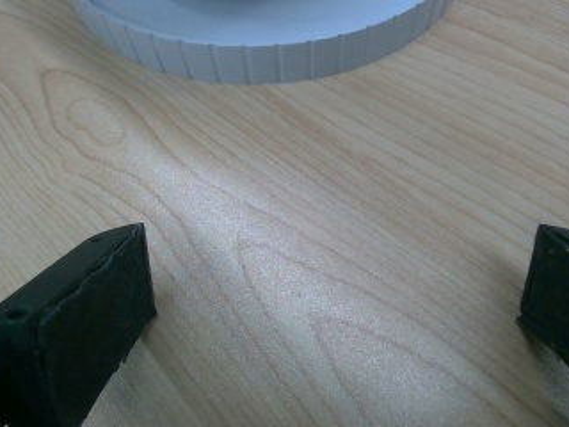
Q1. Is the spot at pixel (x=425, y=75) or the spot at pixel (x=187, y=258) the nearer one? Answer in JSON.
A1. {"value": "spot at pixel (x=187, y=258)"}

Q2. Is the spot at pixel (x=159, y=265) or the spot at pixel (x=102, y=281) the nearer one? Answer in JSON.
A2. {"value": "spot at pixel (x=102, y=281)"}

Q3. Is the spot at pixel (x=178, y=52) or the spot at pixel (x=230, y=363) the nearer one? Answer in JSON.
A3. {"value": "spot at pixel (x=230, y=363)"}

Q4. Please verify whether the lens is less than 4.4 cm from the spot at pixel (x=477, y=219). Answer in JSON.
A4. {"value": false}

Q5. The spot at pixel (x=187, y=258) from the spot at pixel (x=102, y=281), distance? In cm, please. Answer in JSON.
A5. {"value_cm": 3.6}

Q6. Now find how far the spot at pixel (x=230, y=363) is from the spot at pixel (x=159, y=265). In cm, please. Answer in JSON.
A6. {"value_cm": 3.2}

